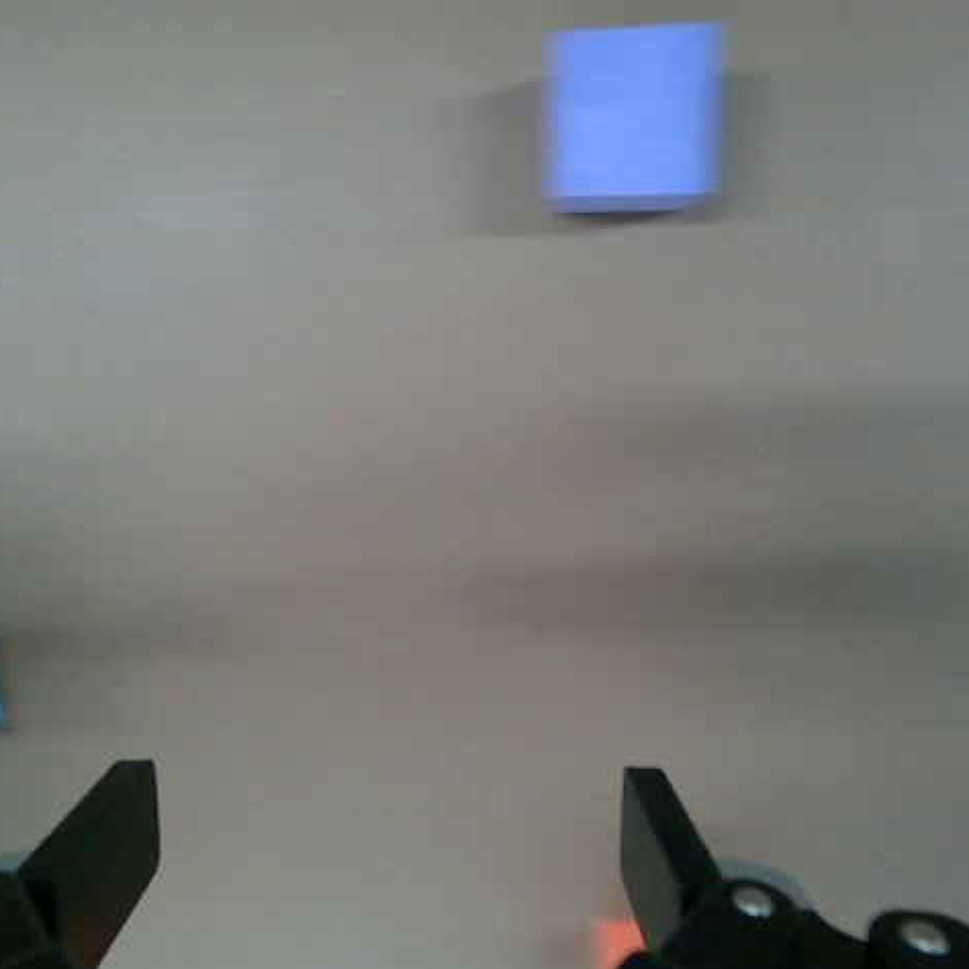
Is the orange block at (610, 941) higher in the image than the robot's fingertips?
No

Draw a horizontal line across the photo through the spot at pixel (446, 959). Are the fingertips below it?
No

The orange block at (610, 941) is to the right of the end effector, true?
Yes

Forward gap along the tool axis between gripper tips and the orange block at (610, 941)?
259 millimetres

